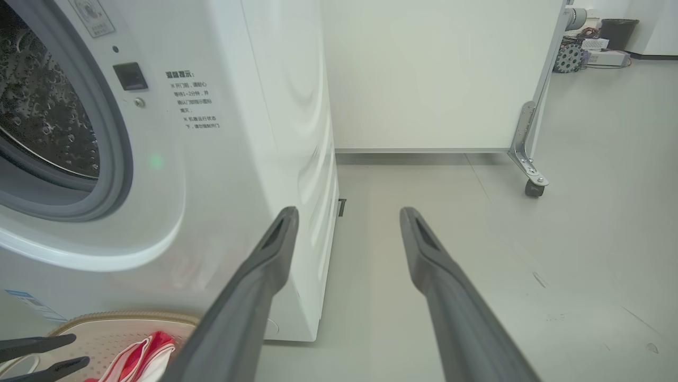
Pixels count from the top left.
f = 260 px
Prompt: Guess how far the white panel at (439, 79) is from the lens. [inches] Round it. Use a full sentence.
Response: Looking through the camera, the white panel at (439, 79) is about 29 inches away.

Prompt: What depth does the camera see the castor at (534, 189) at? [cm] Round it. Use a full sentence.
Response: The z-distance from the camera to the castor at (534, 189) is 73 centimetres.

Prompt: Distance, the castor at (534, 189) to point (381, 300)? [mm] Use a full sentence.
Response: Between the castor at (534, 189) and point (381, 300), the distance is 570 millimetres.

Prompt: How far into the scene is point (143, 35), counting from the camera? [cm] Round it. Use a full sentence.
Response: Point (143, 35) is at a depth of 18 centimetres.

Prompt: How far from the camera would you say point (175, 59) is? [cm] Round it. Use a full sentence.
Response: In this image, the depth of point (175, 59) is roughly 19 centimetres.

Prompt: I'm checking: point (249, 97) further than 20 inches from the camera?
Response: no

